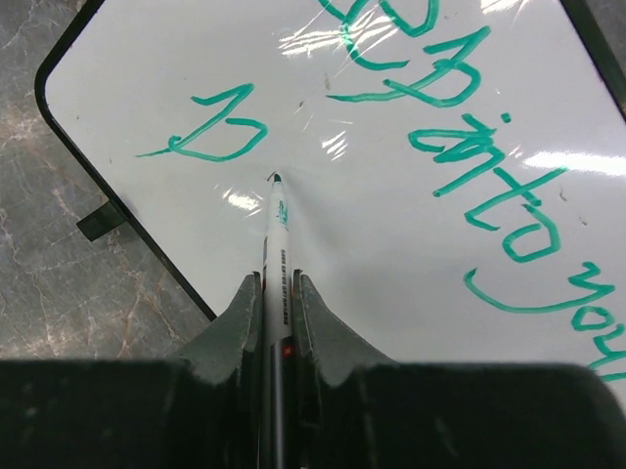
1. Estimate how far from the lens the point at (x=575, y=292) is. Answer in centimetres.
The depth is 18.2 centimetres.
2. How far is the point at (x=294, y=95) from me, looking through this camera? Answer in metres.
The depth is 0.173 metres.
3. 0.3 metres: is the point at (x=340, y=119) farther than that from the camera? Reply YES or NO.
NO
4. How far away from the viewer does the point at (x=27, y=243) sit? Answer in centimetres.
It's roughly 22.6 centimetres from the lens.
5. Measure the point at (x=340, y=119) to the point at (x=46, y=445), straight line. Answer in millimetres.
~160 millimetres
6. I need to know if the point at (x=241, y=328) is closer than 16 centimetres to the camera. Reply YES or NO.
YES
